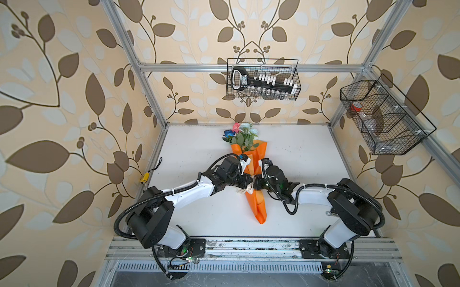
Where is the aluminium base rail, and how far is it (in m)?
(223, 256), 0.741 m
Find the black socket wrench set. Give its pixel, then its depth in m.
(263, 83), 0.857 m
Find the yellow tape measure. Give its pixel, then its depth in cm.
(145, 178), 99.1 cm
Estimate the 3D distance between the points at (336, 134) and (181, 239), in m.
1.147
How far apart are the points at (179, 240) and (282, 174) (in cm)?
44.7
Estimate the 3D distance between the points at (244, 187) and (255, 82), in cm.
50.3
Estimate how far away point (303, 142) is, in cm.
113.3
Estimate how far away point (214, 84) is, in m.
1.029
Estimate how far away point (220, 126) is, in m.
1.229
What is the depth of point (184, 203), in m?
0.512
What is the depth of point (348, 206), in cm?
46.5
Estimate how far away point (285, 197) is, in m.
0.680
